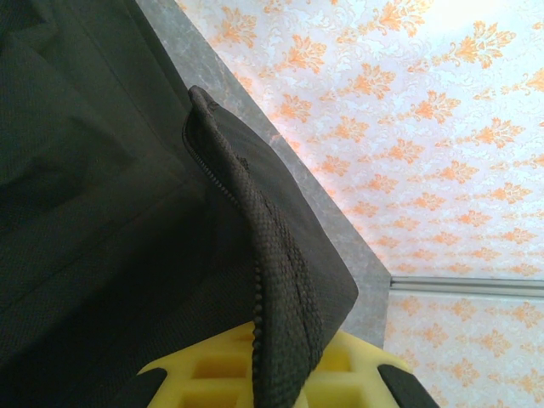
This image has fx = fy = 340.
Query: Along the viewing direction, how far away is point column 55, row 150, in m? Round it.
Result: 0.21 metres
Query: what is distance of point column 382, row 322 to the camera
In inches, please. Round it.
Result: 32 inches
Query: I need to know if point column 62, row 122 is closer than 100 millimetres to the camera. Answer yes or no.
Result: No
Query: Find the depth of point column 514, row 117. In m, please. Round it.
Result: 0.43 metres
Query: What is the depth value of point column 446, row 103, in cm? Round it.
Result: 44 centimetres
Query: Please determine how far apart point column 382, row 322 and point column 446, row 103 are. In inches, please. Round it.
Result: 22 inches
